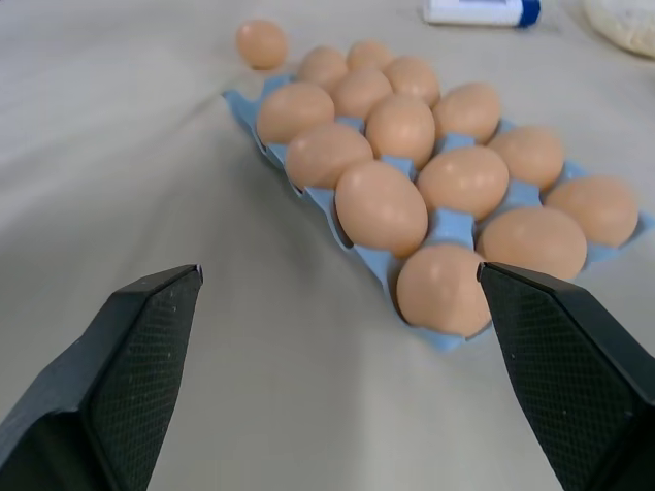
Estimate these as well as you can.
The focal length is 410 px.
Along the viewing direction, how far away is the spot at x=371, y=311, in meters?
0.181
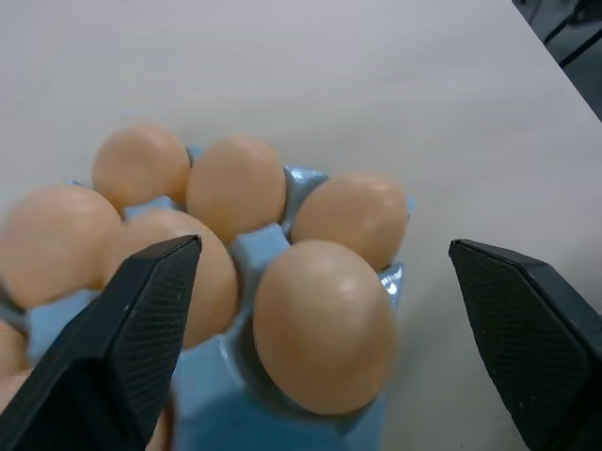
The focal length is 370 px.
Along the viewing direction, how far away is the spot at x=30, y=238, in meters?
0.119
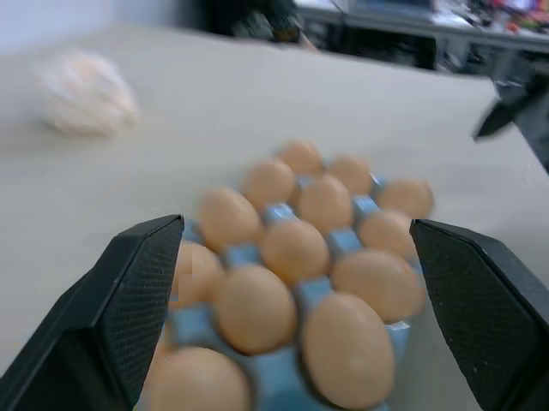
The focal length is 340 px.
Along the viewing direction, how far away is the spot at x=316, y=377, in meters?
0.140
